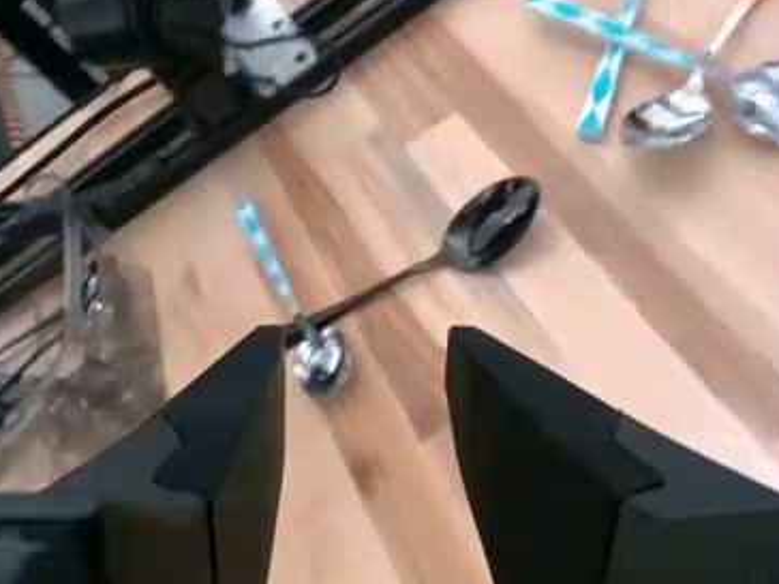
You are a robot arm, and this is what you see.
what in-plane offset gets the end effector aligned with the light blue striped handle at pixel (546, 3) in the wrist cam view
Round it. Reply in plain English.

I'd say 15 centimetres right and 4 centimetres up.

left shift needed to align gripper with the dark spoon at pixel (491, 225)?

no

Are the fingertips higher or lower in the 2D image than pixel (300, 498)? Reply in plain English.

The fingertips are higher in the 2D image.

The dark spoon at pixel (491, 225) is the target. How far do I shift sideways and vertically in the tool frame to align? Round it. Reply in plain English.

Shift 9 centimetres right and 7 centimetres down.

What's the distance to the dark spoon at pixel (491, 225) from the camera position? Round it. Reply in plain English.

39 centimetres, roughly.

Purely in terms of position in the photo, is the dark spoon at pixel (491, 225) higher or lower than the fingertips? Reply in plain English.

In the photo, the dark spoon at pixel (491, 225) appears higher than the fingertips.

